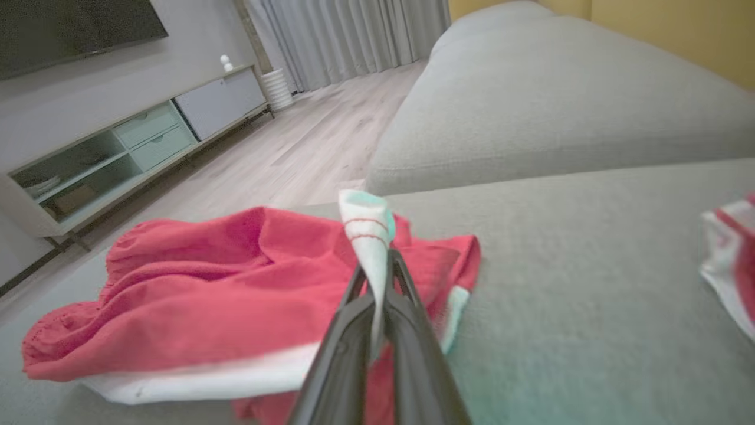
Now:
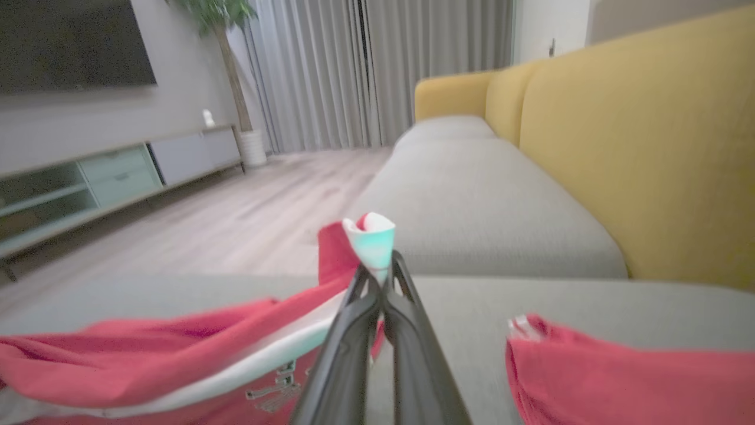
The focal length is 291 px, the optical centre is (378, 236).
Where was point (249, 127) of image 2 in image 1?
[269, 67]
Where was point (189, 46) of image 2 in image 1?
out of view
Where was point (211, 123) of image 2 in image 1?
[229, 67]
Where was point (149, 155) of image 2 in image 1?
[177, 111]
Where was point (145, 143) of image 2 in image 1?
[170, 99]
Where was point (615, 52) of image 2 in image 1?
out of view
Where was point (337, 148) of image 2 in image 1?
[365, 74]
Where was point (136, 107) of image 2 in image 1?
[154, 64]
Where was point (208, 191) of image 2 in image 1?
[242, 142]
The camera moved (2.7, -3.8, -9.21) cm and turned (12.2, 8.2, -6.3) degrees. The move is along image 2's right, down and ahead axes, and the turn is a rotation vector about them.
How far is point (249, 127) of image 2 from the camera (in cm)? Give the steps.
Same point in image 1: (269, 67)
Lens distortion: small
With the camera's turn undone = (269, 67) rotated by (-12.2, -8.2, 6.3) degrees = (248, 122)
Shift in y = 122 - 127 = -5 px, too small to triangulate
Depth ~ 314.4 cm
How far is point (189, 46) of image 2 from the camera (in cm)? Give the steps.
Same point in image 1: out of view, so can't triangulate
Depth ~ 260.6 cm
